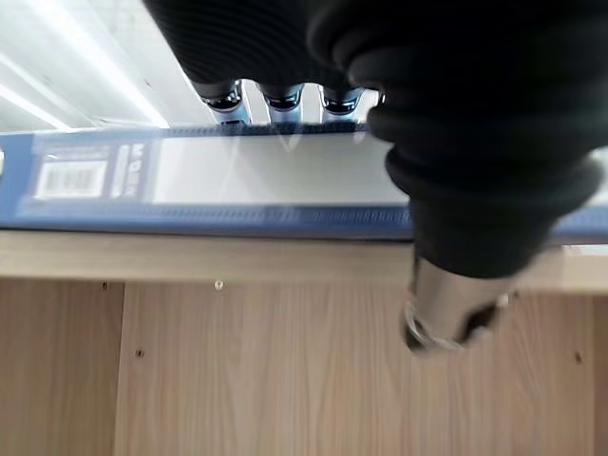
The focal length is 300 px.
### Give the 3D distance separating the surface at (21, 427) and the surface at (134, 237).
22.3 cm

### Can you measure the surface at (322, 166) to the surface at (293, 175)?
1.5 cm

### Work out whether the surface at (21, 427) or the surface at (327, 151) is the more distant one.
The surface at (21, 427)

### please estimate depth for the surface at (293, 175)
13.9 cm

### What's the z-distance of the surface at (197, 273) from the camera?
14.5 cm

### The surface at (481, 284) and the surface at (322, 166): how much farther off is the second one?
6.0 cm

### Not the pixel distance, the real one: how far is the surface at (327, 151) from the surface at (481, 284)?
9.1 cm

